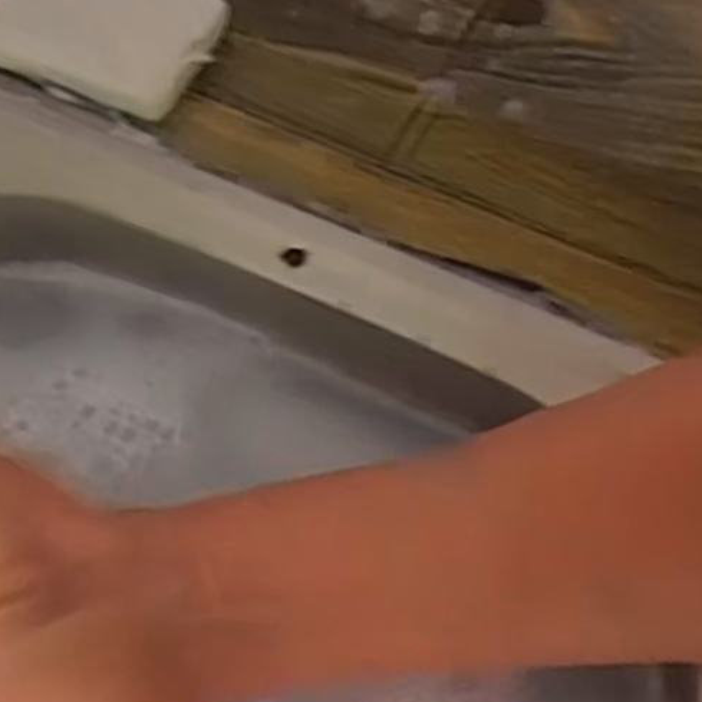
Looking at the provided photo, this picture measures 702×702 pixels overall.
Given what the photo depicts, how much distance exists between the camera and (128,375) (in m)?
0.413

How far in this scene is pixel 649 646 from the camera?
0.991 ft

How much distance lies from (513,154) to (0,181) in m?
0.185

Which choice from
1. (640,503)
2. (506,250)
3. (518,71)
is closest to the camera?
(640,503)

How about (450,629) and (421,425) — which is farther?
(421,425)

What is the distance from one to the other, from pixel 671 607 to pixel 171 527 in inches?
5.39

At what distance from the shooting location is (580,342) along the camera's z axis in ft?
1.197

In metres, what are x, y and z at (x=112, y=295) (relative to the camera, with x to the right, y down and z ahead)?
(-0.089, -0.021, 0.433)

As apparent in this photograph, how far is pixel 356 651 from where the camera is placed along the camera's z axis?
1.002 feet

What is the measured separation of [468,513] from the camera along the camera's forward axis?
0.300 meters

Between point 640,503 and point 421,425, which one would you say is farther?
point 421,425

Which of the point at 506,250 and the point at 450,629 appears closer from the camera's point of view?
the point at 450,629

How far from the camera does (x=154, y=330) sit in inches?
16.76

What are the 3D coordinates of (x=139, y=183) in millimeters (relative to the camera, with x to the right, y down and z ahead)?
(-74, -59, 404)

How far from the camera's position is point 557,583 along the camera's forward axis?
0.979 feet

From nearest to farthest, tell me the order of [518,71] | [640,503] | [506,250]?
[640,503]
[506,250]
[518,71]

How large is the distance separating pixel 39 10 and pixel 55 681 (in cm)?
25.5

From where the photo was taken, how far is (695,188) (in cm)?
40.3

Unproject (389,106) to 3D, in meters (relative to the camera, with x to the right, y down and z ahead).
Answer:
(0.015, -0.092, 0.422)

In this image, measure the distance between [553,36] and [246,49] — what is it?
0.121 metres

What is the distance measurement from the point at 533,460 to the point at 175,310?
0.585 ft

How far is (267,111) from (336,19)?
0.178 ft

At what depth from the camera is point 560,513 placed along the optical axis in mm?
295
